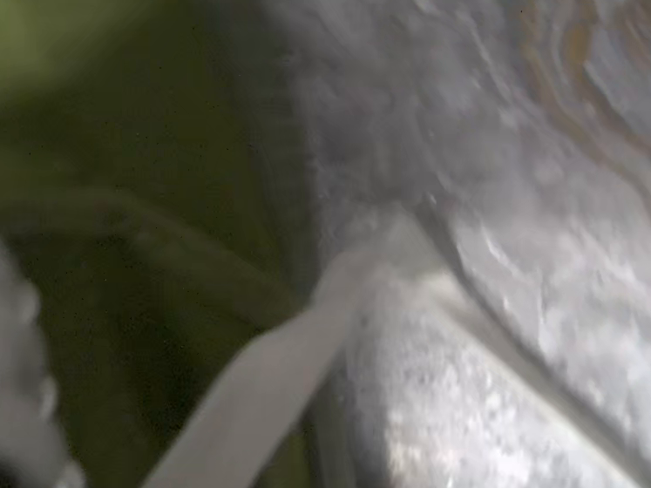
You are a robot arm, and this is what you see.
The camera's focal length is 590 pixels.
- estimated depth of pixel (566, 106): 14.2 centimetres
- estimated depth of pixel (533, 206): 14.8 centimetres
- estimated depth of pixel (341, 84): 14.5 centimetres
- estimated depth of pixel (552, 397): 15.8 centimetres
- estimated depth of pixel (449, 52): 14.1 centimetres
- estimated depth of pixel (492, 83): 14.2 centimetres
